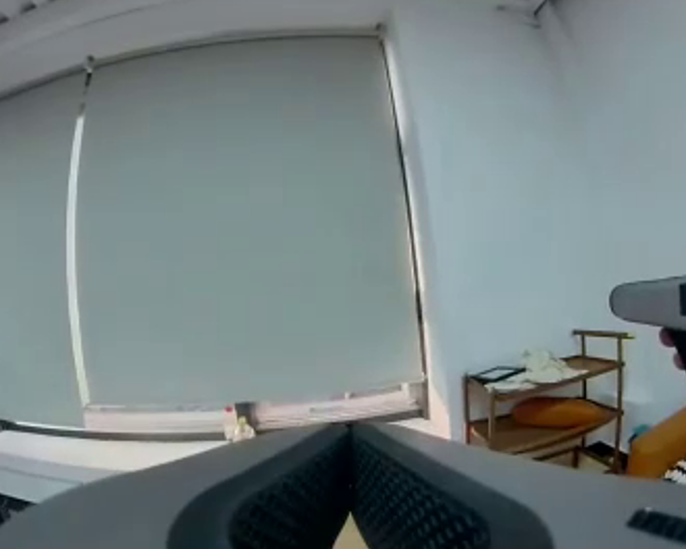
estimated depth of the surface at (537, 441) - 1.14 m
3D dist the surface at (499, 1) to the surface at (379, 277) - 2.12 m
the surface at (499, 1) camera depth - 1.63 m
